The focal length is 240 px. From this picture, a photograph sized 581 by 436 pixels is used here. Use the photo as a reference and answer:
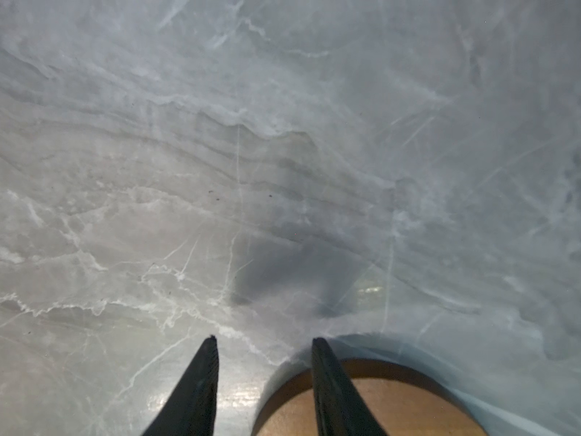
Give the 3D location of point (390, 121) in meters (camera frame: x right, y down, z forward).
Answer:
(0.039, -0.036, 0.099)

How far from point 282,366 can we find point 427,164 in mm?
102

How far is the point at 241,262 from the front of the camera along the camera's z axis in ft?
0.355

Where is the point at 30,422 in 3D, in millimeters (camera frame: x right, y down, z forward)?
(-141, 104, 123)

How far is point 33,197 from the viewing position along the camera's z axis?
0.106 m

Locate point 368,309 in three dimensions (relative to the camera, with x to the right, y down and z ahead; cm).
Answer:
(3.3, 3.7, 11.0)

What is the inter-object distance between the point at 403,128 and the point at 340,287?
0.216 feet

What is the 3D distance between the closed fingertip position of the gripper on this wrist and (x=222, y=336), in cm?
2.9

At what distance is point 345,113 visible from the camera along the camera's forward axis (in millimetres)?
99

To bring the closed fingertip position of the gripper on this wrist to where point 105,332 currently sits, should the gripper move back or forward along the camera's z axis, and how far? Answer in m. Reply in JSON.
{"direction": "forward", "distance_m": 0.019}

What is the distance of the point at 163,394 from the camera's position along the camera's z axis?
4.66 inches

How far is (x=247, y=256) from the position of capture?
108 mm

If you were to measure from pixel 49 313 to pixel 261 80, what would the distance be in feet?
0.483

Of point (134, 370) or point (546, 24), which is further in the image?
point (134, 370)

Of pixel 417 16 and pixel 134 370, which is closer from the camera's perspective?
pixel 417 16

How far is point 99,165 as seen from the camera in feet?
0.339

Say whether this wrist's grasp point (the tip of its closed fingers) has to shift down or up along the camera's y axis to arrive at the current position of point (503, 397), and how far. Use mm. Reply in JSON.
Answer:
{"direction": "down", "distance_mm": 23}

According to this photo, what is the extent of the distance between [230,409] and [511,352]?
125mm

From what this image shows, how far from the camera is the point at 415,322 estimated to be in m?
0.110

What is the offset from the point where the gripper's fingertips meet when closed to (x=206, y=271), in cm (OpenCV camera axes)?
(-2.9, -2.5, 1.4)

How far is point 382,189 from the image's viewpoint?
0.103m

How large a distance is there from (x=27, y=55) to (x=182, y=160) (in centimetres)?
8.3

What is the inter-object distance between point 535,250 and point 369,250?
0.063 metres

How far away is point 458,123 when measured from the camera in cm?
9.9
